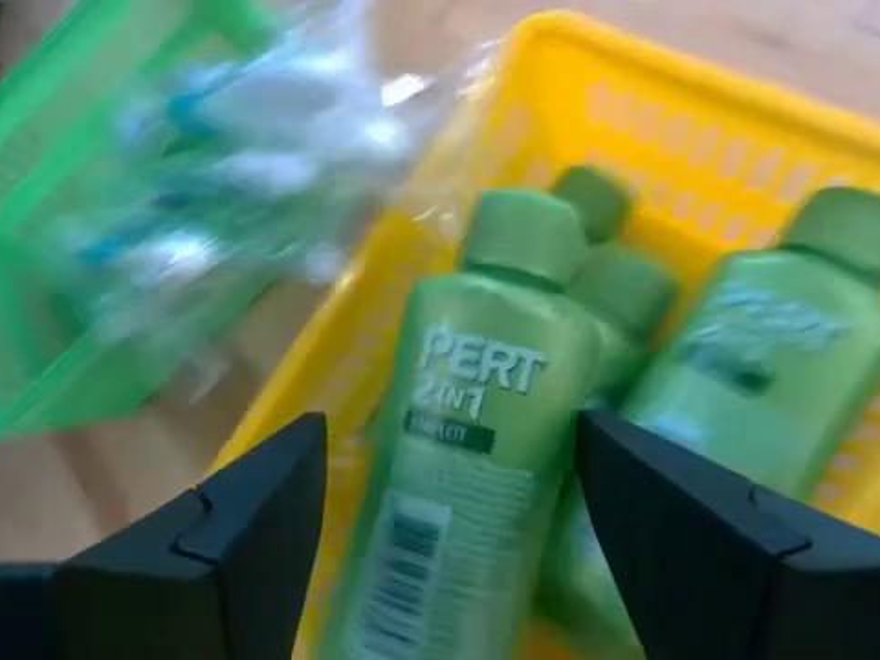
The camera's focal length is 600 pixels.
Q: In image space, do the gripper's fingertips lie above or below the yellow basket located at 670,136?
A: below
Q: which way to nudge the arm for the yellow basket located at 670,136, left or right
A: right
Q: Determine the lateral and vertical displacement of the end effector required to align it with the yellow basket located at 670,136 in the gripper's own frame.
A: right: 4.8 cm and up: 5.0 cm
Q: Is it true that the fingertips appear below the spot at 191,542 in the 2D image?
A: no
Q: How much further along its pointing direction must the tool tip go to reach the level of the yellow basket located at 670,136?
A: 4.5 cm
